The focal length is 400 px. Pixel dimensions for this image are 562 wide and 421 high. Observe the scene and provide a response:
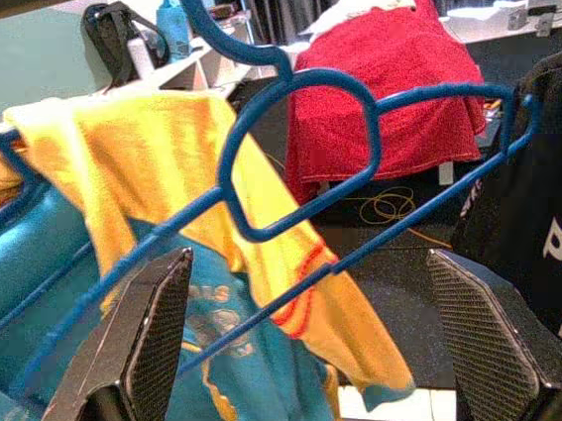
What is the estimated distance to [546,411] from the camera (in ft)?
0.224

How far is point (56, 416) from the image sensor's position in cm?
6.5

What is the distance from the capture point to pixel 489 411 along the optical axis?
0.266 feet

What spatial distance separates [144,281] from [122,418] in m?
0.028

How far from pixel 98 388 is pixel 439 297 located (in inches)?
3.37

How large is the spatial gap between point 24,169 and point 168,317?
0.660ft

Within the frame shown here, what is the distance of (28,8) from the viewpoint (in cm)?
17.5

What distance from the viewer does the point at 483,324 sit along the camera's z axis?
8.5cm

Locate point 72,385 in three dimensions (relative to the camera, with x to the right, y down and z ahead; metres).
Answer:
(-0.035, 0.030, 0.068)

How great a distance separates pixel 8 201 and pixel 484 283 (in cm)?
26.2

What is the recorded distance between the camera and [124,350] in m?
0.072

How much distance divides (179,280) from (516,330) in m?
0.072

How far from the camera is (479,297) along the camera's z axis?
88 millimetres

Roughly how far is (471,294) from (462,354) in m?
0.015

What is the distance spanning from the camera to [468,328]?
92 millimetres

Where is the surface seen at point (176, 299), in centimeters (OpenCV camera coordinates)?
(-2.4, 2.1, 9.4)

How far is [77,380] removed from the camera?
6.9 centimetres

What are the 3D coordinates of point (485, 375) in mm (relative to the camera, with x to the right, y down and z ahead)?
(42, 34, 83)
